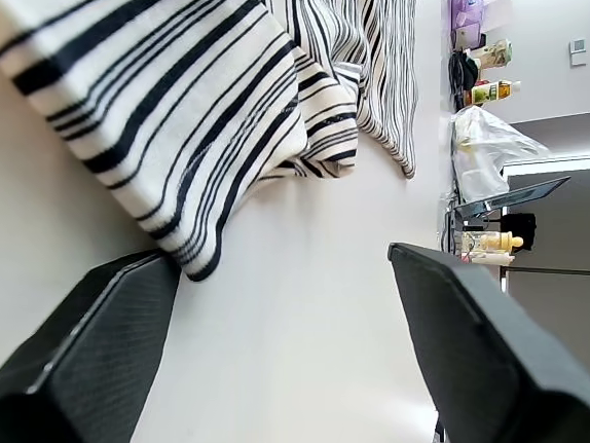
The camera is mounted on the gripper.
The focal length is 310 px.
depth from camera for point 223,378
Answer in m.
Answer: 0.114 metres from the camera.
Can you tell how far point 211,261 is from the camera in m?
Answer: It's roughly 0.088 metres from the lens.
Straight-line distance, point 94,264 to point 211,261 in m?
Answer: That's roughly 0.029 metres.
Is the distance from the camera to point 160,13 greater than the distance to point 269,259? (Y/N)
Answer: N
